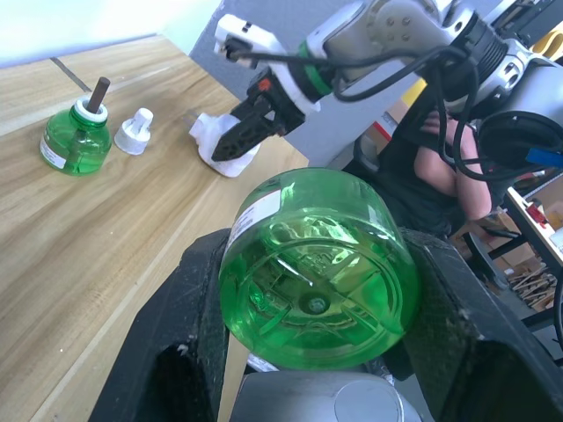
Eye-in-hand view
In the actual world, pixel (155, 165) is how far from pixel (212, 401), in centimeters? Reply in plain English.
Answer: The vector from pixel (155, 165) to pixel (212, 401) has a length of 28.5 centimeters.
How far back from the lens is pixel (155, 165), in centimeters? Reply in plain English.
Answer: The scene depth at pixel (155, 165) is 32.2 centimeters.
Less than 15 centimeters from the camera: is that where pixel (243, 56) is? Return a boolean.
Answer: False
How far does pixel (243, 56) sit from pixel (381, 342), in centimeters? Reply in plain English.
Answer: Pixel (243, 56) lies at a distance from pixel (381, 342) of about 26.0 centimeters.
